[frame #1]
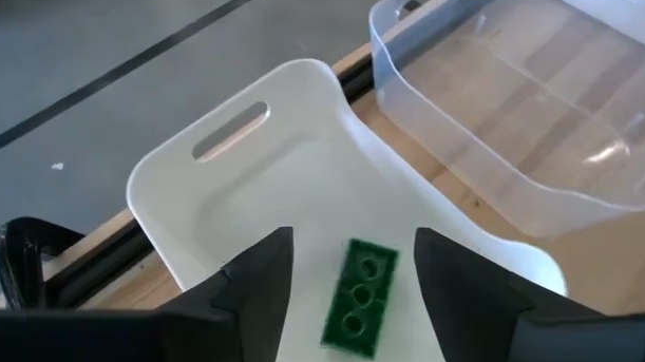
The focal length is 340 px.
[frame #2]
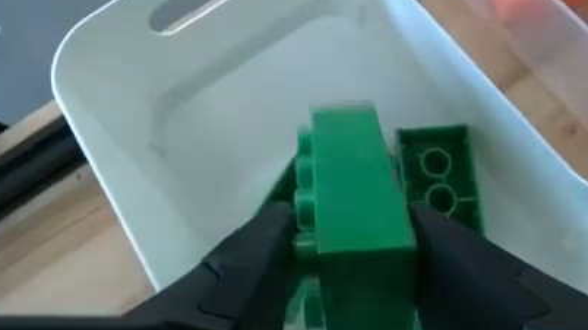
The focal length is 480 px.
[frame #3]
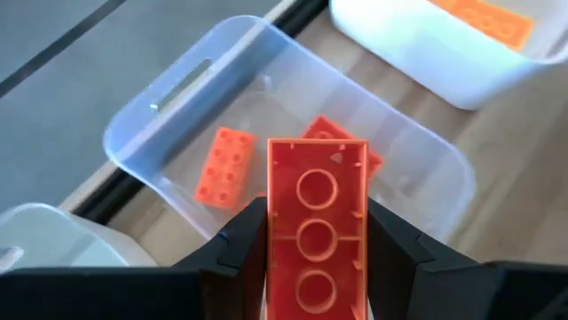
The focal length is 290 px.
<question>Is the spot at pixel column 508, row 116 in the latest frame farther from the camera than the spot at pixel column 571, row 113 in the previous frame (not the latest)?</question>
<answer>yep</answer>
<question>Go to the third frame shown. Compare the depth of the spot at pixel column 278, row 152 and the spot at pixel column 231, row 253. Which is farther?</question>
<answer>the spot at pixel column 278, row 152</answer>
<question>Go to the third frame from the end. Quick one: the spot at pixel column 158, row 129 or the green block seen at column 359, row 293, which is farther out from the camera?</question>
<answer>the spot at pixel column 158, row 129</answer>
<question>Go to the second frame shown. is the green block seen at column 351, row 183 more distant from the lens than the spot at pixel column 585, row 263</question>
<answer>nope</answer>
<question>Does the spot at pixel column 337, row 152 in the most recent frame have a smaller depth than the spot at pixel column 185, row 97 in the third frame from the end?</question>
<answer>yep</answer>
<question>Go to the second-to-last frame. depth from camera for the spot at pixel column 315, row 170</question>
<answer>4.1 in</answer>
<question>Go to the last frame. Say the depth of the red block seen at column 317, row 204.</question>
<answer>3.5 in</answer>
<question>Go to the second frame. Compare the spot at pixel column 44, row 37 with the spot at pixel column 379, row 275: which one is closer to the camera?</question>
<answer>the spot at pixel column 379, row 275</answer>
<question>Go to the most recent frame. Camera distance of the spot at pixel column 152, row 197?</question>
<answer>9.8 in</answer>
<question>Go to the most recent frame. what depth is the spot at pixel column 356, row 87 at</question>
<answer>10.8 in</answer>
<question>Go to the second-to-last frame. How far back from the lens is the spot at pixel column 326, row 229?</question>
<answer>3.5 in</answer>
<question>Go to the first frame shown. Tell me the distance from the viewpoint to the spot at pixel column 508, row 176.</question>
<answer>8.1 in</answer>
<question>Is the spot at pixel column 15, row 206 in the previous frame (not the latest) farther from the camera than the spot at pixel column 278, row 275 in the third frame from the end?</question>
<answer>yep</answer>
